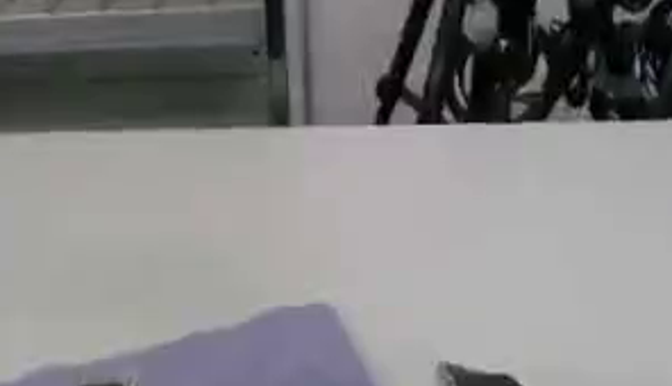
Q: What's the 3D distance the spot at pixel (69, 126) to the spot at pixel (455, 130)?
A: approximately 93.0 cm
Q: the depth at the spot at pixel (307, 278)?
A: approximately 29.3 cm
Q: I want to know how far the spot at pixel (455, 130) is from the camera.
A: approximately 39.5 cm
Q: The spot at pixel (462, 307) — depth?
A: approximately 27.8 cm
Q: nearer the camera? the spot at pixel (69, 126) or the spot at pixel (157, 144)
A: the spot at pixel (157, 144)
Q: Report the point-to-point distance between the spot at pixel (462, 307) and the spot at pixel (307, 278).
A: approximately 6.0 cm
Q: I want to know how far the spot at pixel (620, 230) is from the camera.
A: approximately 32.0 cm
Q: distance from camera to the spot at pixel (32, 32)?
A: approximately 75.8 cm
